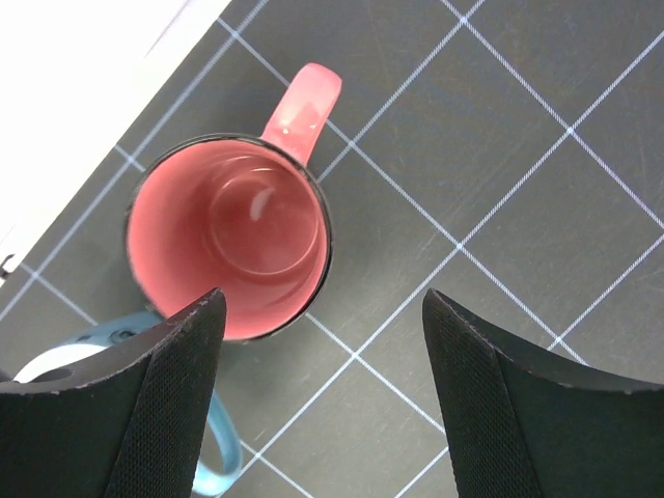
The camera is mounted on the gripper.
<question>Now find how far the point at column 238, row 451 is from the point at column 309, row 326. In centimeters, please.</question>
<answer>Looks like 9.2 centimeters.</answer>
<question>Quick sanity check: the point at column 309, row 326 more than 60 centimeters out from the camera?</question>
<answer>No.</answer>
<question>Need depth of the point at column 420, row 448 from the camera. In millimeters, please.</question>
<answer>Close to 306 millimeters.</answer>
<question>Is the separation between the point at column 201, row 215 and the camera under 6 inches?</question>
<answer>No.</answer>
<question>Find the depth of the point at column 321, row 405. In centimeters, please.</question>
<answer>That's 30.0 centimeters.</answer>
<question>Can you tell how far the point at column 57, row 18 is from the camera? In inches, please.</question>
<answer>It's about 9.7 inches away.</answer>
